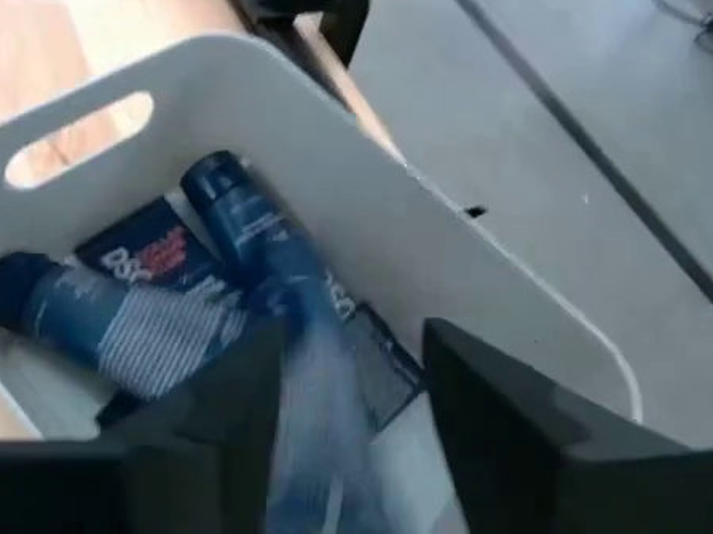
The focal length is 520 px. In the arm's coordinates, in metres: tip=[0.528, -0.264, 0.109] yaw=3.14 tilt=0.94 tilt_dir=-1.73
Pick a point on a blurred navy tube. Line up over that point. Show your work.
Blurred navy tube: pixel (313, 381)
Where the gripper would land: (271, 446)
Gap right in the image ≈ 0.008 m
Gap up in the image ≈ 0.015 m
Image right, in the arm's axes = (cos(yaw), sin(yaw)) = (cos(3.14), sin(3.14)) = (-1.000, 0.002)
Image up, in the arm's axes = (-sin(yaw), cos(yaw)) = (-0.002, -1.000)
Move = gap right × image right + gap up × image up = 0.008 × (-1.000, 0.002) + 0.015 × (-0.002, -1.000) = (-0.008, -0.015) m
New position = tip + move = (0.528, -0.264) + (-0.008, -0.015) = (0.520, -0.279) m
Distance to move = √((-0.008)² + (-0.015)²) = 0.017 m
Lined up before moving (within 0.02 m)? 0.017 < 0.02, so yes
